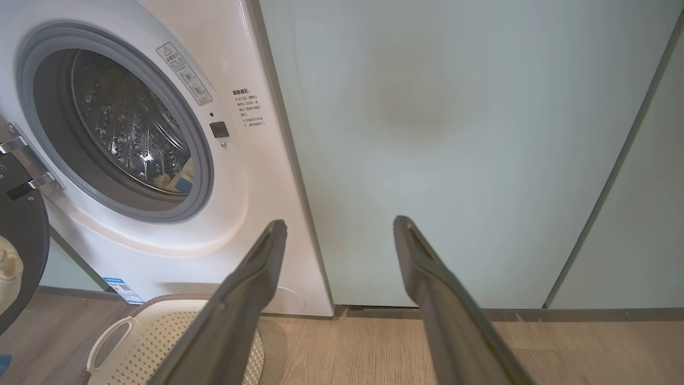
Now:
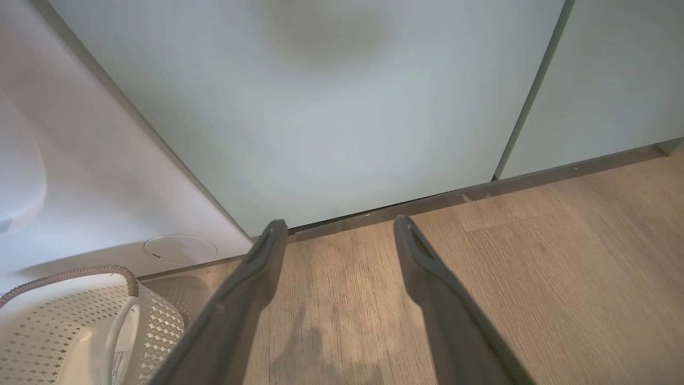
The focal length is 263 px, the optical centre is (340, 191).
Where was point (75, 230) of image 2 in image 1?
[226, 266]
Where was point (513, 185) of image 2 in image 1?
[564, 316]
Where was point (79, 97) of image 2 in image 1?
[287, 199]
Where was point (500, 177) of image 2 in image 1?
[550, 306]
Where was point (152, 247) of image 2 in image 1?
hidden
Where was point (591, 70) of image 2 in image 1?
[622, 241]
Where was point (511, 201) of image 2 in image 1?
[561, 330]
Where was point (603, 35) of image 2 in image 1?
[628, 221]
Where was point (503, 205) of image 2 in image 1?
[553, 332]
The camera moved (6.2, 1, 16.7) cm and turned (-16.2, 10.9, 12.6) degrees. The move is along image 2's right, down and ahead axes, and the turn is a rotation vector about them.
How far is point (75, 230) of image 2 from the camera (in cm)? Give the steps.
Same point in image 1: (226, 266)
Lens distortion: too large to triangulate
Estimated depth ~ 35.9 cm
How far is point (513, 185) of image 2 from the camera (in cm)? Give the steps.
Same point in image 1: (564, 316)
Lens distortion: too large to triangulate
Estimated depth ~ 52.0 cm
